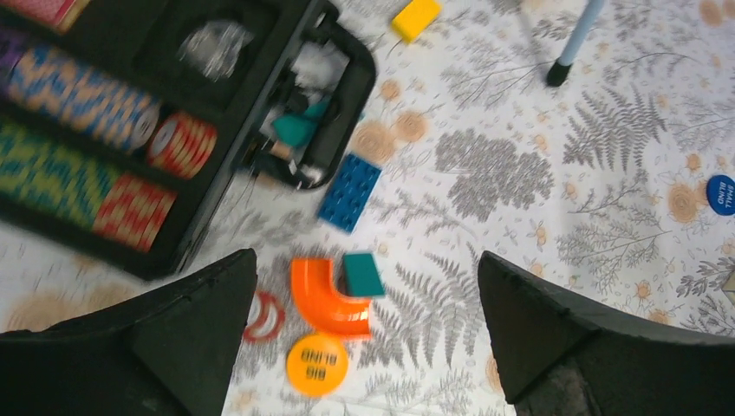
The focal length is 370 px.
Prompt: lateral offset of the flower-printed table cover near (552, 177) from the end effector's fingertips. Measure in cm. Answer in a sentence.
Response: The off-center distance of the flower-printed table cover from the gripper centerline is 18.9 centimeters right.

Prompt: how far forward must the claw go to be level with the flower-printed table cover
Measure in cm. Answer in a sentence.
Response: For the fingertips to be even with the flower-printed table cover, the arm must advance 19.0 centimeters.

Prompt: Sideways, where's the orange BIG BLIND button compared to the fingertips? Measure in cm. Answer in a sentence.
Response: Measured sideways from the fingers, the position of the orange BIG BLIND button is 3.9 centimeters left.

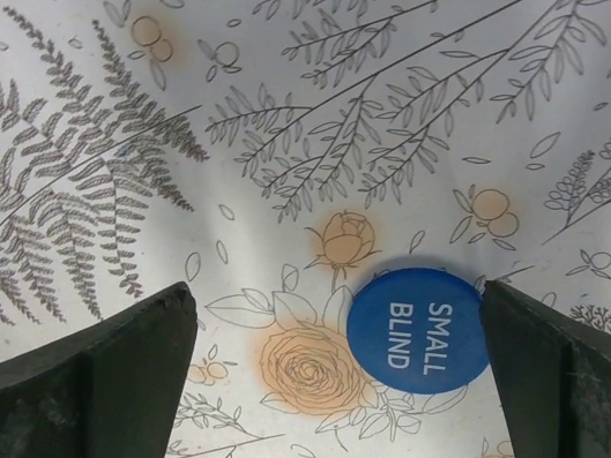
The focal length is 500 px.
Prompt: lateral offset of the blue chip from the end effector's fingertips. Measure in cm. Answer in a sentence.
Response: The off-center distance of the blue chip from the gripper centerline is 2.6 centimeters right.

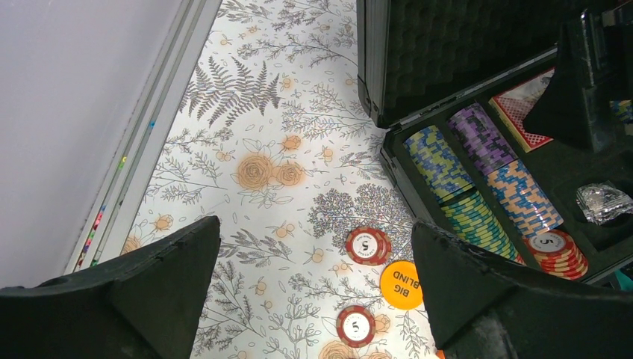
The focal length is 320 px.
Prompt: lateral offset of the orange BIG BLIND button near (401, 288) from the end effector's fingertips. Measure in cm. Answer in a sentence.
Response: The off-center distance of the orange BIG BLIND button near (401, 288) from the gripper centerline is 8.8 centimeters right.

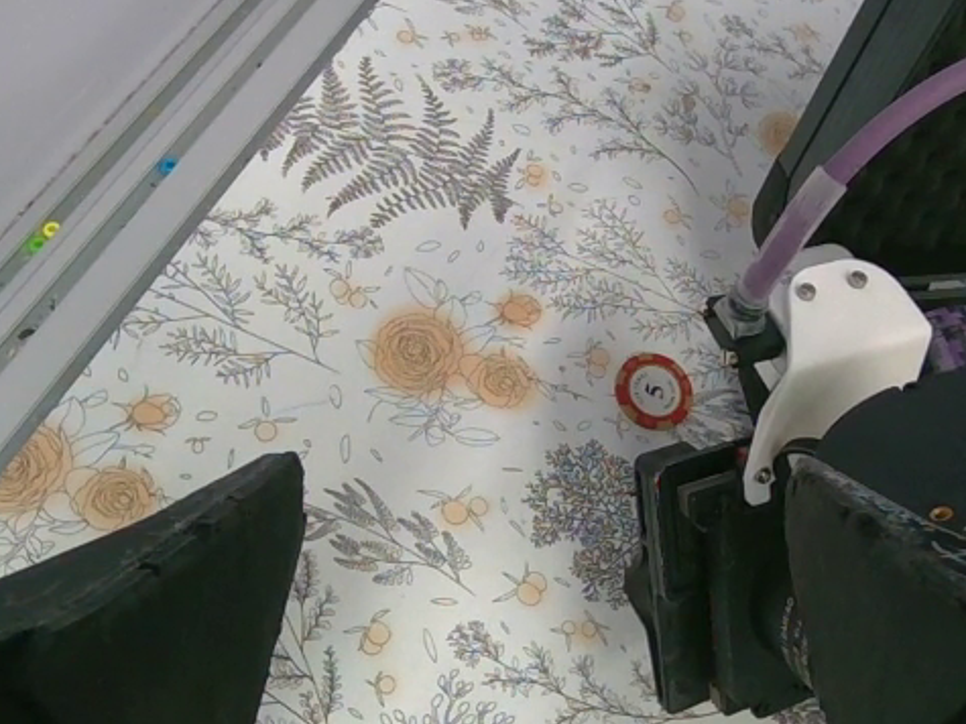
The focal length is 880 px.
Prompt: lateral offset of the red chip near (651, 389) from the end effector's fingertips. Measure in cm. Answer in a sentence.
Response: The off-center distance of the red chip near (651, 389) from the gripper centerline is 5.1 centimeters right.

